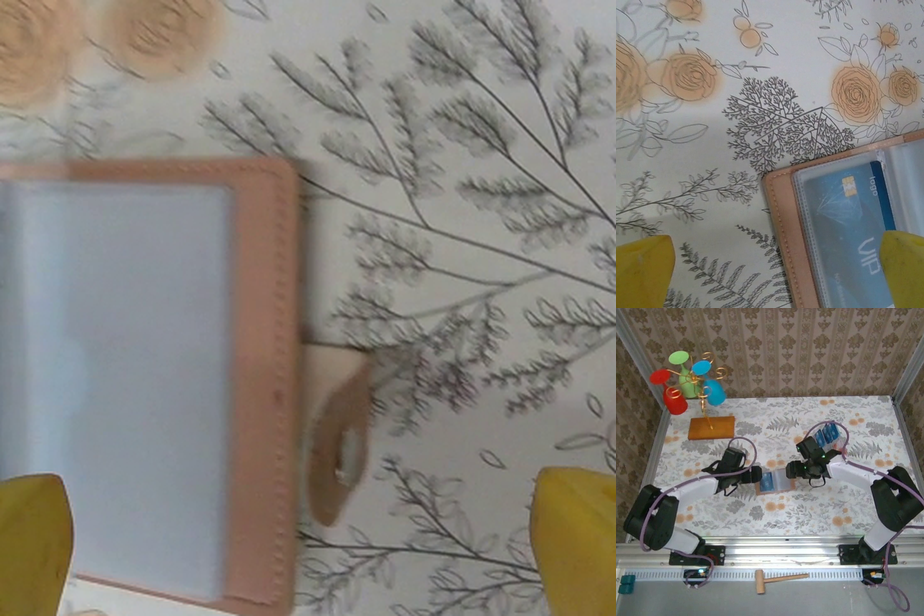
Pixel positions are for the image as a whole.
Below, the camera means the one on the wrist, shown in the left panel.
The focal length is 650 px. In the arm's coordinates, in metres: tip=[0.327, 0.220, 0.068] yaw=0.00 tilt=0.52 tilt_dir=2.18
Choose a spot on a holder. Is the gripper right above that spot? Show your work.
Holder: pixel (266, 392)
Spot straight below the gripper: (370, 416)
Gap right in the image ≈ -0.022 m
Gap up in the image ≈ 0.006 m
Image right, in the arm's axes = (cos(yaw), sin(yaw)) = (cos(0.00), sin(0.00)) = (1.000, 0.000)
Image up, in the arm's axes = (-sin(yaw), cos(yaw)) = (0.000, 1.000)
Move = gap right * image right + gap up * image up = -0.022 * (1.000, 0.000) + 0.006 * (0.000, 1.000) = (-0.022, 0.006) m
Target = tip + move = (0.327, 0.220) + (-0.022, 0.006) = (0.305, 0.226) m
Distance to move = sqrt((-0.022)^2 + 0.006^2) = 0.023 m
Lined up (within 0.02 m)? 0.023 >= 0.02, so no
